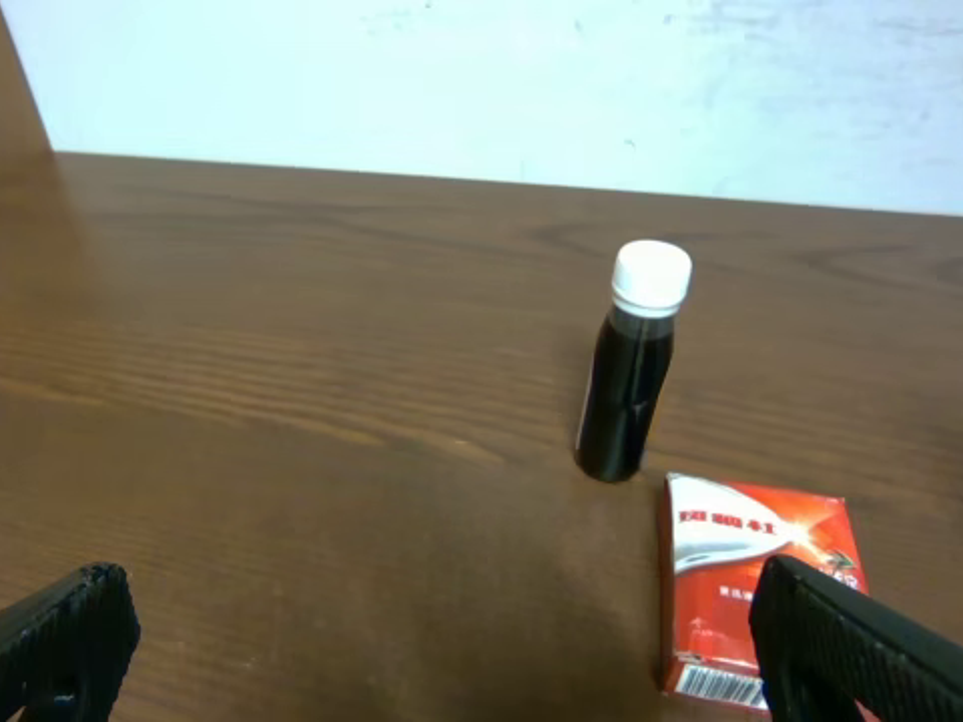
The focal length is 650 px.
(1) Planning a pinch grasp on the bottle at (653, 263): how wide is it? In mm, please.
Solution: 31 millimeters.
